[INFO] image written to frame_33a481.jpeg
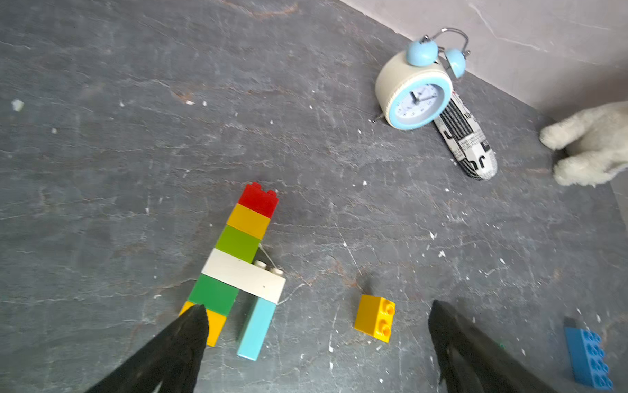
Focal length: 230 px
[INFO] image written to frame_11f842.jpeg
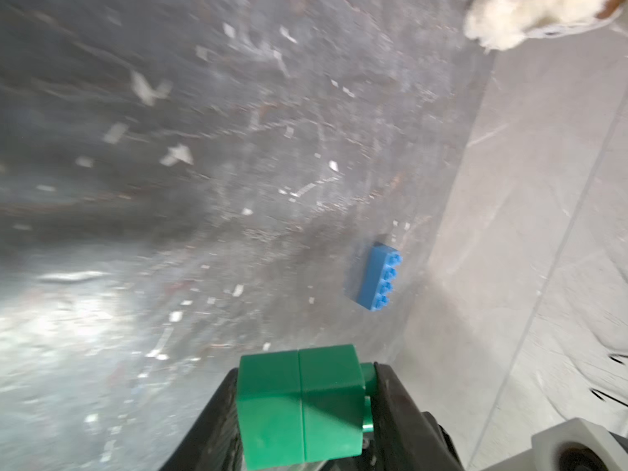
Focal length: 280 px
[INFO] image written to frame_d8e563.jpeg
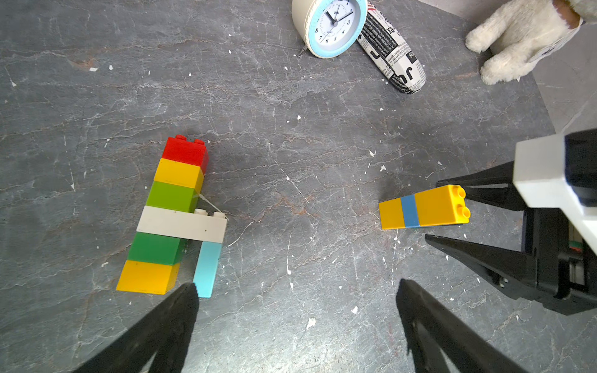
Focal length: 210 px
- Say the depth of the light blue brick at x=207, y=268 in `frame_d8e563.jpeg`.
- 16.7 cm
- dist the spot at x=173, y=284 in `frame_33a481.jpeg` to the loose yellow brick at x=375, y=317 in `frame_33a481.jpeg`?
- 17.7 cm
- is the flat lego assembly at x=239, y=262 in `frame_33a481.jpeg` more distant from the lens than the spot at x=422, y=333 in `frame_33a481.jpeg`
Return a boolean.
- false
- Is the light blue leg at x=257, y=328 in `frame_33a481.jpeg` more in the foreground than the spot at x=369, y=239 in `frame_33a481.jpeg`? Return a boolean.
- true
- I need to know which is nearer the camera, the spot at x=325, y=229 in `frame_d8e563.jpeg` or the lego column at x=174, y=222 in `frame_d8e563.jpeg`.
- the lego column at x=174, y=222 in `frame_d8e563.jpeg`
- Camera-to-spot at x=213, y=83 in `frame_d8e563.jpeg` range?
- 24.4 cm
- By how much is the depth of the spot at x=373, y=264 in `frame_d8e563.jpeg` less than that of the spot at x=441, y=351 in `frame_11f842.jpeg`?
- 32.5 cm
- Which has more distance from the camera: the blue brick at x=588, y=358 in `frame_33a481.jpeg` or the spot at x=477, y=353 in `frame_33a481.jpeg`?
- the blue brick at x=588, y=358 in `frame_33a481.jpeg`
